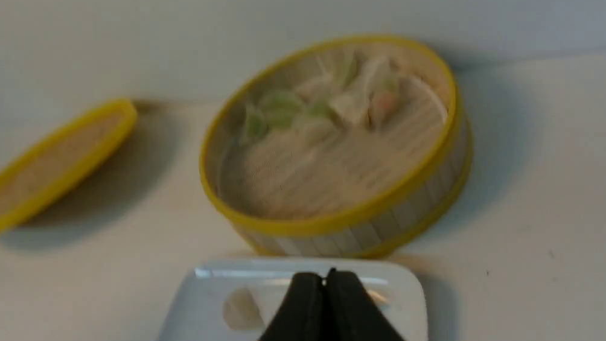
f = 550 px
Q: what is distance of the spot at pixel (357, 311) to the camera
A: 95 mm, roughly.
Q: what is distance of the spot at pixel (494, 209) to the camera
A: 479 mm, roughly.
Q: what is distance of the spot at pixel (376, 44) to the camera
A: 598 mm, roughly.
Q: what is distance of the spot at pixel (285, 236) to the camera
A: 476 mm, roughly.
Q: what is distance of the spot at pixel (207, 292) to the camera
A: 529 mm, roughly.
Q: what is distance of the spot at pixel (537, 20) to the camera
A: 547 mm, roughly.
